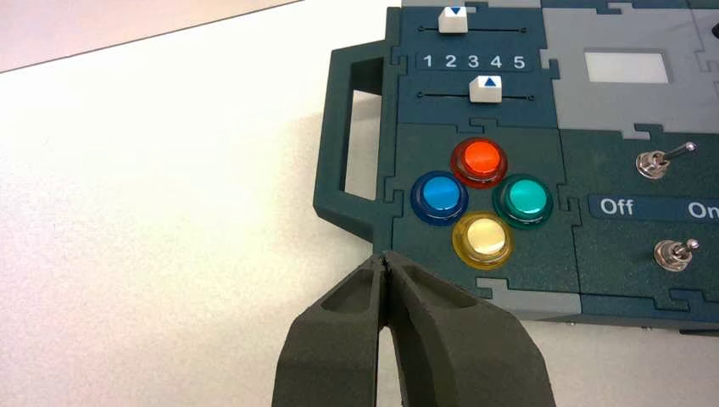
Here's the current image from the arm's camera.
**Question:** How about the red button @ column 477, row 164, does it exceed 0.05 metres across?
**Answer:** no

